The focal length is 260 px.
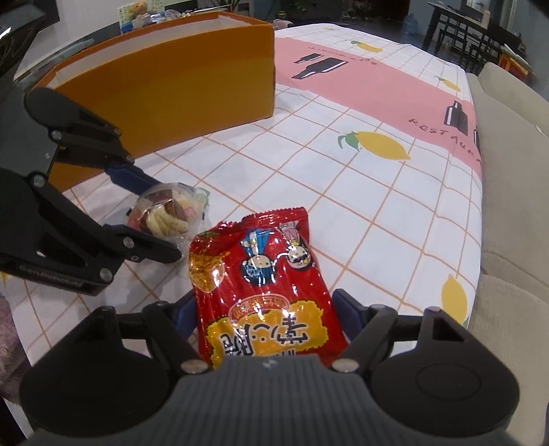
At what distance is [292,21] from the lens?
2.260 metres

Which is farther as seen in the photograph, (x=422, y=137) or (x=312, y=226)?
(x=422, y=137)

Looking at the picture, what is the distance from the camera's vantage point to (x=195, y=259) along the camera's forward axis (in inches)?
5.17

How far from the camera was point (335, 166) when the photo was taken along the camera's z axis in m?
0.235

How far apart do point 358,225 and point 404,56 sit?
0.662 m

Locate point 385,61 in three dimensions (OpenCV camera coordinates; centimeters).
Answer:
(26.4, -39.4, 45.7)

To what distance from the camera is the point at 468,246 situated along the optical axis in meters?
0.181

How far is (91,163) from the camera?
141 millimetres

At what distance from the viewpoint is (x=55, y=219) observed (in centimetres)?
9.0

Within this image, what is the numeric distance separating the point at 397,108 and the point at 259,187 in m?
0.260

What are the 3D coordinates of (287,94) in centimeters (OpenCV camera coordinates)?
(2.3, -19.1, 32.1)

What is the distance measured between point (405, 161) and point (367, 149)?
44 millimetres

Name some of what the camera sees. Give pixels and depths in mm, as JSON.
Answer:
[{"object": "red snack bag", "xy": [260, 274], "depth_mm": 128}, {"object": "cake", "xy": [164, 213], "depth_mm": 159}]

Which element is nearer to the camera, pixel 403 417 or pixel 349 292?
pixel 403 417

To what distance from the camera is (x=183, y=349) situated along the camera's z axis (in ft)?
0.206

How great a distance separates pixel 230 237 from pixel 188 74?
17.1 cm

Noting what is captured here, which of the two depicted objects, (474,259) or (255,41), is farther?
(255,41)

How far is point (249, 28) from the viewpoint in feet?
0.609
